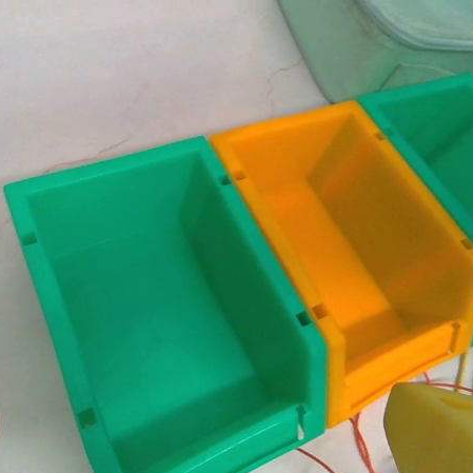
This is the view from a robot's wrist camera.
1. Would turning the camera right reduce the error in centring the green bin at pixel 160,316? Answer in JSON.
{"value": "no"}
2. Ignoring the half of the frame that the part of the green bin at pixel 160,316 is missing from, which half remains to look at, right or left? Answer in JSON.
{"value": "left"}
